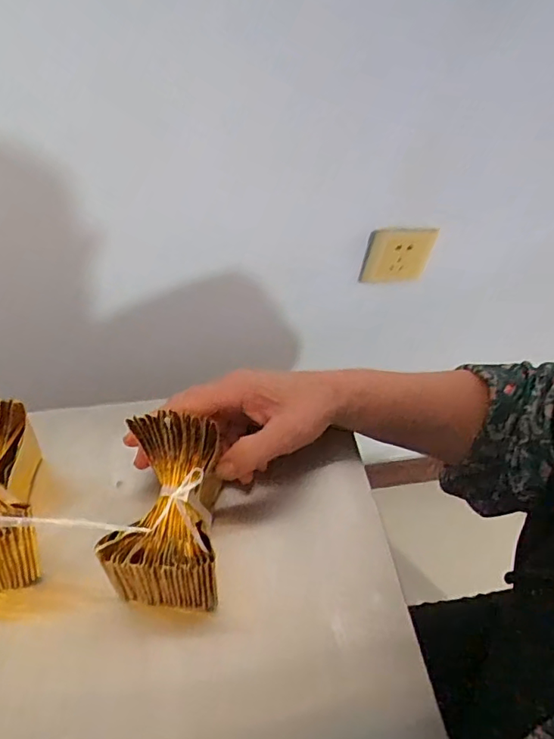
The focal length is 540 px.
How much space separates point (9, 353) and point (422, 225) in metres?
0.590

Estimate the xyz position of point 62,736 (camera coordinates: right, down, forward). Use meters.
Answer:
(-0.204, 0.348, 0.512)

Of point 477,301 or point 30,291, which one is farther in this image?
point 477,301

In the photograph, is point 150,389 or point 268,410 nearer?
point 268,410

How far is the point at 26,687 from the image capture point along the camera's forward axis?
51.6 cm

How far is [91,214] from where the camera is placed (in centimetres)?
61.4

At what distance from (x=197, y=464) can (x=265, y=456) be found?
0.046 meters

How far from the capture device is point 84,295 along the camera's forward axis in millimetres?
725

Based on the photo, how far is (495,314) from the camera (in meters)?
0.838

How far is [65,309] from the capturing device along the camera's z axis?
73.6 cm

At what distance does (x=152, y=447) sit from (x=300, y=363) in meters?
0.547

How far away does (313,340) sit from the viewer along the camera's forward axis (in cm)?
85.1

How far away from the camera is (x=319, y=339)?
851mm

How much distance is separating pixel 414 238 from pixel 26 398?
24.28 inches

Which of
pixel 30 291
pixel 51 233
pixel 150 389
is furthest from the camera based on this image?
pixel 150 389

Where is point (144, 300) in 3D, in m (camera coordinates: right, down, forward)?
(-0.184, -0.095, 0.749)

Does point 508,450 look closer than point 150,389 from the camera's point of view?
Yes

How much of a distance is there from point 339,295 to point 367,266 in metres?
0.065

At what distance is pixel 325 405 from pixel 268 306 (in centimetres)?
41.1

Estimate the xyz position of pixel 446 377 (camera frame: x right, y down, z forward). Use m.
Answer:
(0.142, 0.007, 0.451)

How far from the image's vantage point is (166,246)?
0.665 metres

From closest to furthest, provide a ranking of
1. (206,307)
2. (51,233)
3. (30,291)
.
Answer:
(51,233) → (30,291) → (206,307)

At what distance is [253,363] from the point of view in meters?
0.876
